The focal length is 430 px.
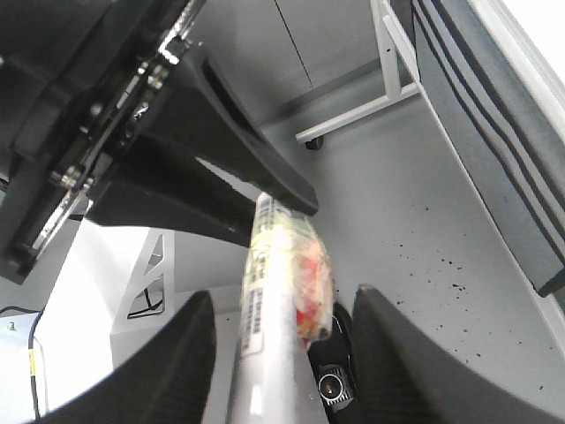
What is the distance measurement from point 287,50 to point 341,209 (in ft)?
1.435

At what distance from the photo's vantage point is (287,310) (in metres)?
0.110

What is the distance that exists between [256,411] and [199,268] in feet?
4.080

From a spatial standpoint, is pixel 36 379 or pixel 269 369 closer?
pixel 269 369

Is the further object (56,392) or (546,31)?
(56,392)

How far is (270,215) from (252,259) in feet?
0.077

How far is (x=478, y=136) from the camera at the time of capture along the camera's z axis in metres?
0.523

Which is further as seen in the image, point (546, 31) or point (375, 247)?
point (375, 247)

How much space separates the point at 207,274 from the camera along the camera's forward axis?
127.9cm

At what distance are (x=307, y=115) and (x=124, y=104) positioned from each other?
1217mm

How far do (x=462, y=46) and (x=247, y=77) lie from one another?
748mm

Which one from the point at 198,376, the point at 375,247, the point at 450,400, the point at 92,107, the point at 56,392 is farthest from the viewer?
the point at 375,247

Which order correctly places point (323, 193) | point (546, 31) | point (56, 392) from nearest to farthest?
point (546, 31), point (56, 392), point (323, 193)

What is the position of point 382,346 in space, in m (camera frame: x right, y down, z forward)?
(0.019, 0.029, 0.087)

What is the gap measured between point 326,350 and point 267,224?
857mm

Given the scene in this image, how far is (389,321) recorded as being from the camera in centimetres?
9.4

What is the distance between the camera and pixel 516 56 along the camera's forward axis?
0.976 ft

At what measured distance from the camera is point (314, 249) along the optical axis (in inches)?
5.43

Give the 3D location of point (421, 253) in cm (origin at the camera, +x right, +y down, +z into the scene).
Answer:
(33.3, 12.4, 106.7)

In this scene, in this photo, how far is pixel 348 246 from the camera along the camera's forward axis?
114.3cm

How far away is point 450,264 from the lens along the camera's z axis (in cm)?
103.5

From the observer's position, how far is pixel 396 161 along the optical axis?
3.839 feet

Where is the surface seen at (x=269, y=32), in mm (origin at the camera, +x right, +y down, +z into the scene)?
(-38, -396, 1011)
